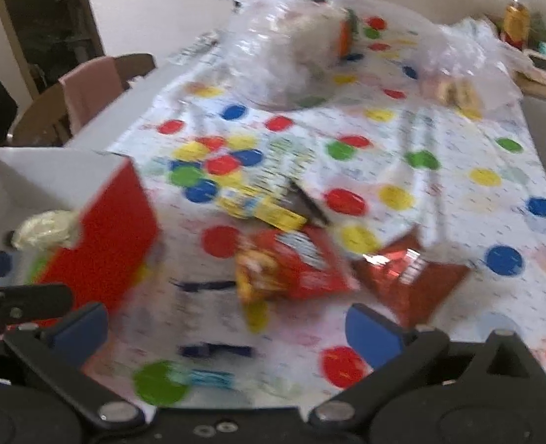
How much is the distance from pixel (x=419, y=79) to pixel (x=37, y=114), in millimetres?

825 millimetres

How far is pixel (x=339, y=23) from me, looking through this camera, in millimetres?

507 millimetres

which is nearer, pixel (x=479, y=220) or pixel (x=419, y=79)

pixel (x=479, y=220)

